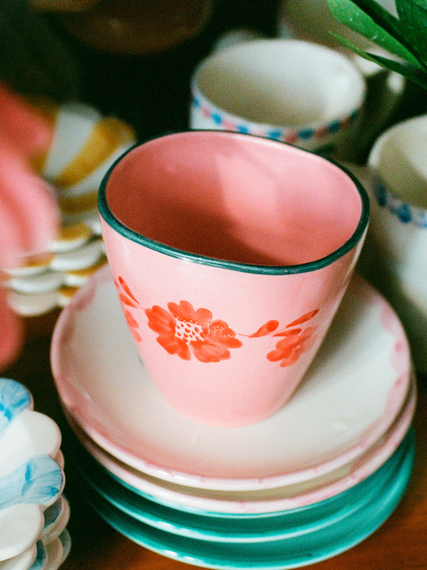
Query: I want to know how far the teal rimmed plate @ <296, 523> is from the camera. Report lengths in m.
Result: Roughly 0.289m.
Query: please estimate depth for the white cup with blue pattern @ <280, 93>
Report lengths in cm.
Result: 43.8cm or so.
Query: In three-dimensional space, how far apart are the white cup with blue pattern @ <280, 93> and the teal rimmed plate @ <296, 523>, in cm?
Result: Straight line: 23.7cm.
